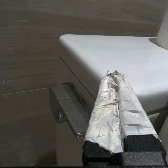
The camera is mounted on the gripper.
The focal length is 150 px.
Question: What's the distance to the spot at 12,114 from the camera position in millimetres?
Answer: 440 mm

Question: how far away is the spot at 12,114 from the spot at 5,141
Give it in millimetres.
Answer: 105 mm

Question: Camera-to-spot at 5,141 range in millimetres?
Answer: 478 mm

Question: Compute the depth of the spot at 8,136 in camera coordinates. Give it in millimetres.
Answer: 474 mm

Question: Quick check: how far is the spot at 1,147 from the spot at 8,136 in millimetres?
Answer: 46 mm

